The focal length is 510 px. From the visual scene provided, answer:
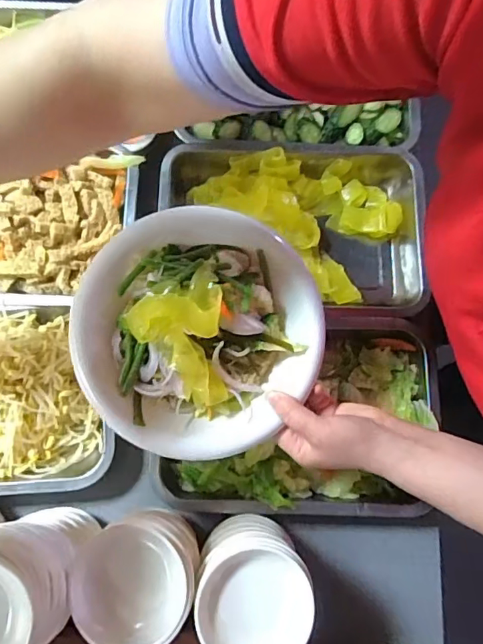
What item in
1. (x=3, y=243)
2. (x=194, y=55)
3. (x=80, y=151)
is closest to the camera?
(x=194, y=55)

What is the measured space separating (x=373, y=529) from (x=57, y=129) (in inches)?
19.13

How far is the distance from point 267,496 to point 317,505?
0.05 meters

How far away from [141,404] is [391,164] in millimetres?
411

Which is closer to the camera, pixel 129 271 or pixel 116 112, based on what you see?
pixel 116 112

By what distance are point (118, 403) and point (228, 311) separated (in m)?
0.12

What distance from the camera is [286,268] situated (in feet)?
1.50

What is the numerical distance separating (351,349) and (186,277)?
0.24 meters

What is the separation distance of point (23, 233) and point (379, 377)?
1.397 ft

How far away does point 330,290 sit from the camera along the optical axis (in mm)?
586

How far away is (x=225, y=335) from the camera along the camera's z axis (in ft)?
1.38

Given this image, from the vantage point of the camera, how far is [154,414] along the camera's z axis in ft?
1.44

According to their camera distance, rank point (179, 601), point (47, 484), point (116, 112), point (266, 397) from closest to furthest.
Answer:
point (116, 112), point (179, 601), point (266, 397), point (47, 484)

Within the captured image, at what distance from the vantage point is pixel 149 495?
1.781ft

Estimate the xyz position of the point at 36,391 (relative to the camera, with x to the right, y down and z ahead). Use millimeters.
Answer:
(-216, 73, 535)

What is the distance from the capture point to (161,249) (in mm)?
450

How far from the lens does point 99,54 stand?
10.74 inches

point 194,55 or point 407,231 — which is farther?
point 407,231

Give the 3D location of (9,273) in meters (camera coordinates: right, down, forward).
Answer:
(-0.253, -0.053, 0.553)

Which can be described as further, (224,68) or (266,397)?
(266,397)

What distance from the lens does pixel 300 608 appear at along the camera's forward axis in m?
0.40

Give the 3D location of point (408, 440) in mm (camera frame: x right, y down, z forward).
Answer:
(136, 96, 414)

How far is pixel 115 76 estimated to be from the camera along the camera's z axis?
0.28 m
